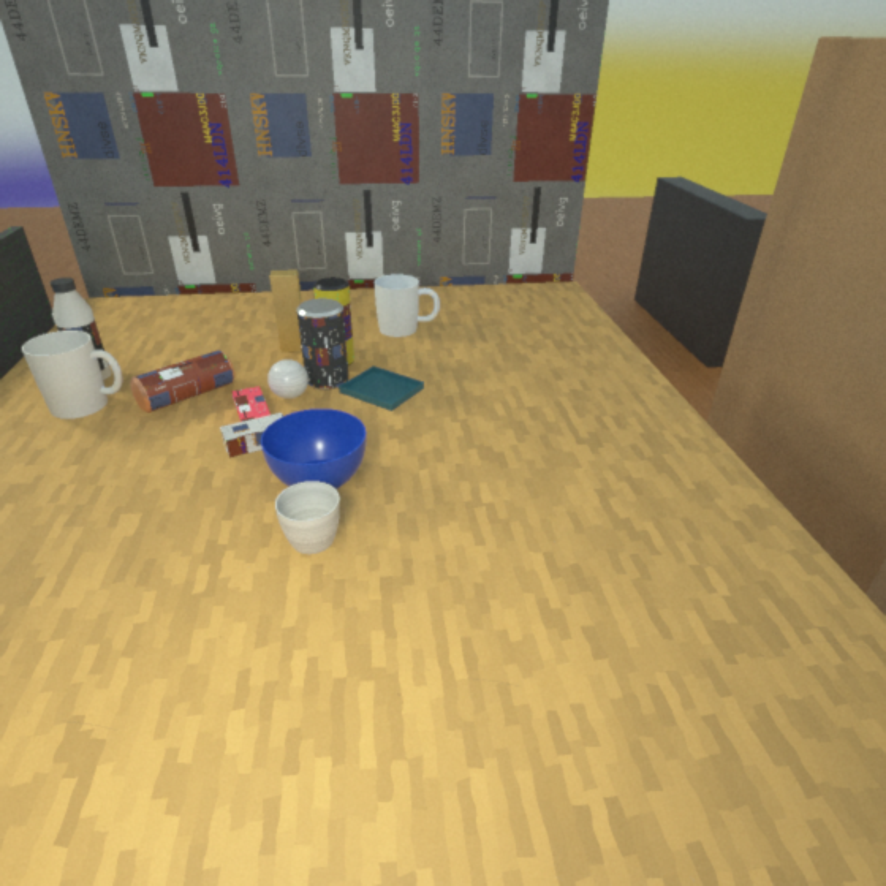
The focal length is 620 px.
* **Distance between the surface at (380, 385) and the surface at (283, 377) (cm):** 15 centimetres
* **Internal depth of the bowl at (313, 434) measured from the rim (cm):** 6 centimetres
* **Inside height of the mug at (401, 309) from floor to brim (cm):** 8 centimetres
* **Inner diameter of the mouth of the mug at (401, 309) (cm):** 7 centimetres
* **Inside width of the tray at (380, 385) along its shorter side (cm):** 8 centimetres
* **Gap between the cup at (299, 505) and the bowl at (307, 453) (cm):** 2 centimetres
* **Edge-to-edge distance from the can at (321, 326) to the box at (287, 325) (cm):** 9 centimetres
